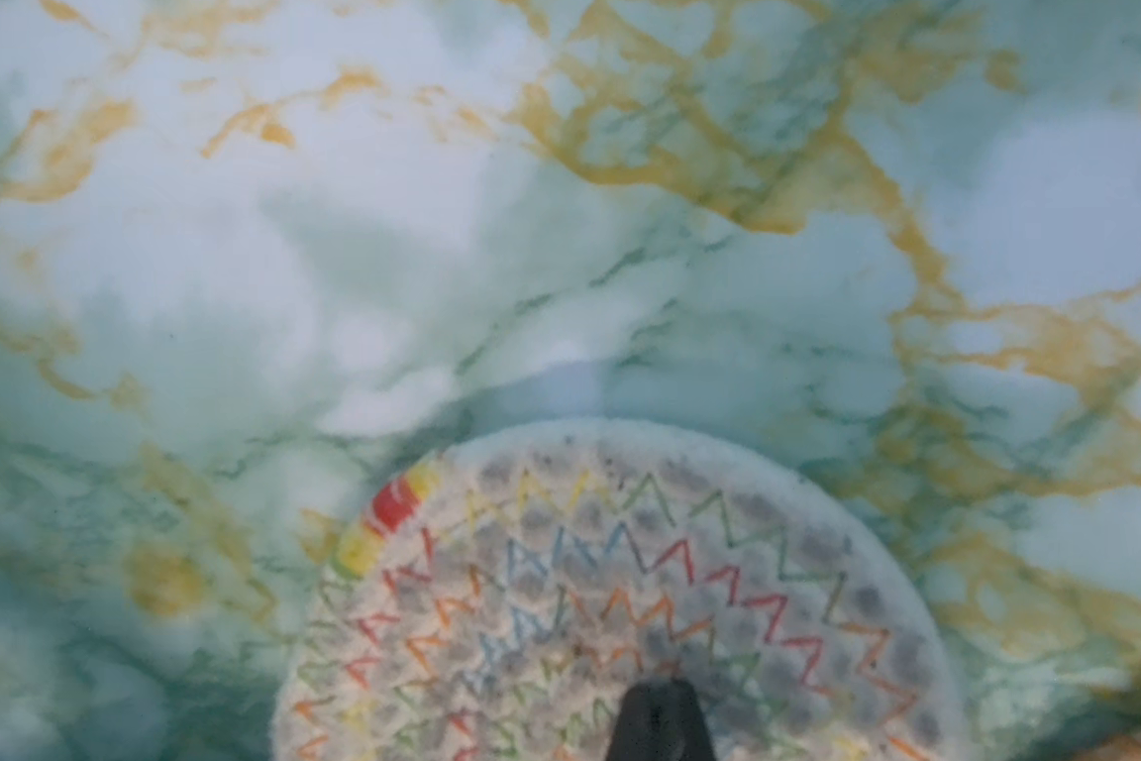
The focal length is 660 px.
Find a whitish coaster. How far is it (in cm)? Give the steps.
Location: (522, 639)
Edge pixels: (283, 686), (959, 686)
Span in the image = 959 - 283 = 676 px
Real span ≈ 10.1 cm
Depth = focal length · real span / span in the image = 660 · 10.1 / 676 = 9.9 cm
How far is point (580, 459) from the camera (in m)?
0.090
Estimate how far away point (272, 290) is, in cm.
9.8
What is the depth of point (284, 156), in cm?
9.3
